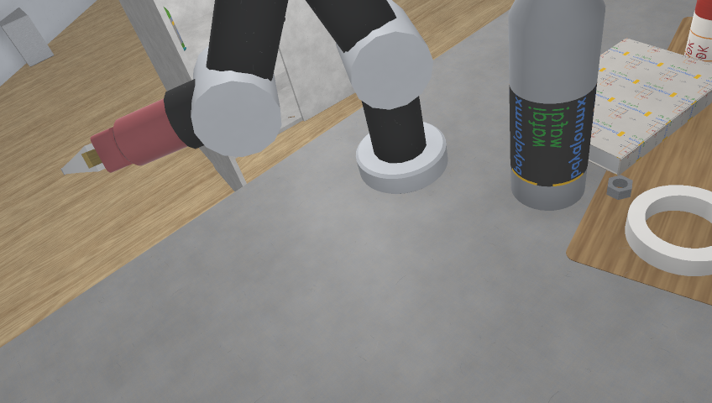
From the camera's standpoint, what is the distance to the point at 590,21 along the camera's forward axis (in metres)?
0.486

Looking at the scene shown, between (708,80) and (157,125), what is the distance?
27.60 inches

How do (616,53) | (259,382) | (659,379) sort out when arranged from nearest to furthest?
1. (659,379)
2. (259,382)
3. (616,53)

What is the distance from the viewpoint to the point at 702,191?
58.6cm

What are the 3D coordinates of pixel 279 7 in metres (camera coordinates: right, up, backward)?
(-0.078, 0.196, -0.544)

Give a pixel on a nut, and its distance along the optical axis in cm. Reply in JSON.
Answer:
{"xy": [620, 183], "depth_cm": 64.3}

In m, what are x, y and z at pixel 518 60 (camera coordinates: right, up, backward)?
(0.161, 0.140, -0.533)

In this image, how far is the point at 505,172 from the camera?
0.707m

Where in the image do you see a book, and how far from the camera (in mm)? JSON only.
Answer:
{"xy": [643, 101], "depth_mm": 707}

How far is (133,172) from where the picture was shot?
2005 mm

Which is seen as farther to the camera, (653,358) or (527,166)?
(527,166)

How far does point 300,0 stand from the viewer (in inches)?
69.17

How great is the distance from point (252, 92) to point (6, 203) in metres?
1.917

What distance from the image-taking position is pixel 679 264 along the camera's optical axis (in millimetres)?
537

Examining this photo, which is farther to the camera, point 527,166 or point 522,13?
point 527,166

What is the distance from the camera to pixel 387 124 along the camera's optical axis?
669 mm

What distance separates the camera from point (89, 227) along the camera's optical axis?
182.5cm

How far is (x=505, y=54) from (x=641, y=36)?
0.213 meters

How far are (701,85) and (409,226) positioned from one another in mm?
430
